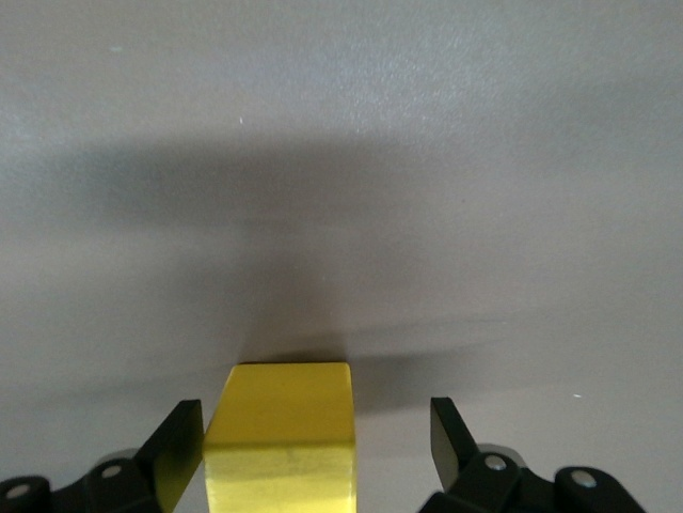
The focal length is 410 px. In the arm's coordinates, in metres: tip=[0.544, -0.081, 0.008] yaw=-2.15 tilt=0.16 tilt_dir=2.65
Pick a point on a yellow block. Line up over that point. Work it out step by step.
Yellow block: pixel (283, 428)
Spot straight below the gripper: (316, 408)
Gap right in the picture ≈ -0.009 m
Gap up in the picture ≈ 0.013 m (measured in the arm's xy plane; from this camera angle, the point appears below the landing spot)
Picture right, in the arm's axes = (cos(yaw), sin(yaw)) = (cos(-2.15), sin(-2.15)) = (-0.547, -0.837)
Picture up, in the arm's axes = (-sin(yaw), cos(yaw)) = (0.837, -0.547)
Move = gap right * picture right + gap up * picture up = -0.009 * (-0.547, -0.837) + 0.013 * (0.837, -0.547) = (0.016, 0.000) m
Goal = tip + move = (0.544, -0.081) + (0.016, 0.000) = (0.560, -0.081) m
Length of the move = sqrt(0.016^2 + 0.000^2) = 0.016 m
Lined up already (within 0.02 m)? 0.016 < 0.02, so yes
